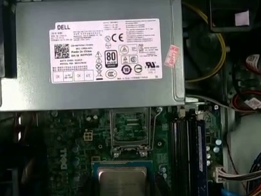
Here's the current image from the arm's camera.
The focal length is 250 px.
(1) What's the depth of the socket at column 131, row 130 in this frame? Report lengths in cm.
Solution: 32.2 cm
(2) What's the depth of point column 49, row 24 in this frame? Report lengths in cm.
Solution: 16.9 cm
(3) What's the depth of point column 105, row 1 in this frame? Report lengths in cm.
Solution: 17.3 cm
(4) What's the depth of point column 153, row 99 in this frame? Report lengths in cm.
Solution: 18.0 cm
(5) What's the depth of point column 232, row 154 in this frame? Report lengths in cm.
Solution: 35.0 cm
(6) What's the depth of point column 227, row 131 in this frame? Report lengths in cm.
Solution: 34.5 cm
(7) Point column 38, row 98 vs point column 26, row 185: is the first one farther from the camera?
Solution: no
